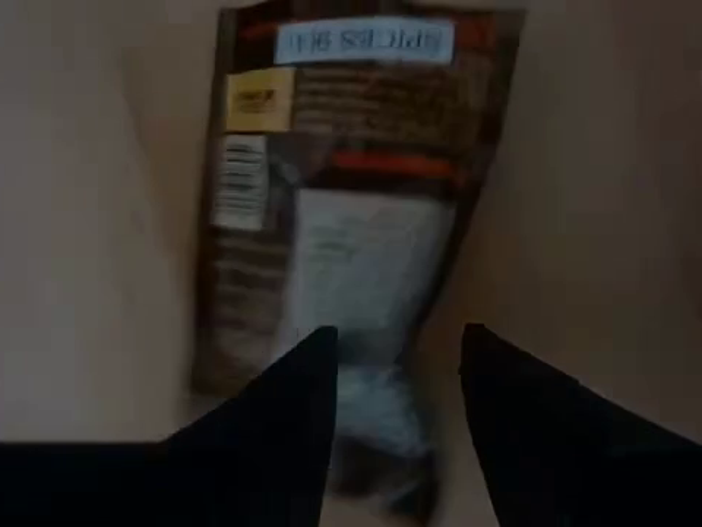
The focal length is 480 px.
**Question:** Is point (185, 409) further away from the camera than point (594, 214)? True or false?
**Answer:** true

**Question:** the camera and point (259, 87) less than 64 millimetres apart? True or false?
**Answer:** false

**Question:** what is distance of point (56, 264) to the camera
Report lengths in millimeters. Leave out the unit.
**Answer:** 150

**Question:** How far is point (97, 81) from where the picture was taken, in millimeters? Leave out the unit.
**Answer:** 140

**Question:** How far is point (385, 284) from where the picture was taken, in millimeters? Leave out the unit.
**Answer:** 112

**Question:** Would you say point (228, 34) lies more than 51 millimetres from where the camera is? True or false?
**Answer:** true

